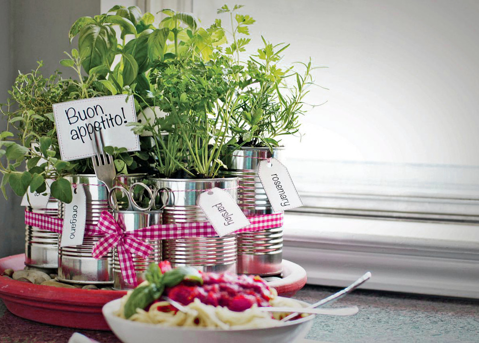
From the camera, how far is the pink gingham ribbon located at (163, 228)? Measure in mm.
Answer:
The depth is 963 mm.
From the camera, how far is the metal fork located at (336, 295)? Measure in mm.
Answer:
The depth is 833 mm.
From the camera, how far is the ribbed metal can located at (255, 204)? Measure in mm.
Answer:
The depth is 1065 mm.
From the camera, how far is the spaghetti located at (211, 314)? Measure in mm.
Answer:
The depth is 777 mm.
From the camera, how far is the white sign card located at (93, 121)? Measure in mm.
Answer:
The depth is 1027 mm.
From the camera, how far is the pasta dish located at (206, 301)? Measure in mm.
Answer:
The depth is 805 mm.
